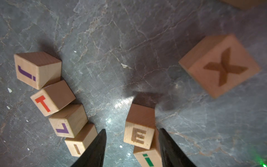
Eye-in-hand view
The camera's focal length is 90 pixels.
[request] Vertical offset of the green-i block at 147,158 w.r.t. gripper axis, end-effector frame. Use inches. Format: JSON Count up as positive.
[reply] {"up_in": -1.3}
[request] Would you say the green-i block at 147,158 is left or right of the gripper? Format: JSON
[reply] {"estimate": "right"}
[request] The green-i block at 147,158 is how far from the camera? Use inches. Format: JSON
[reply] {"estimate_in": 4.2}
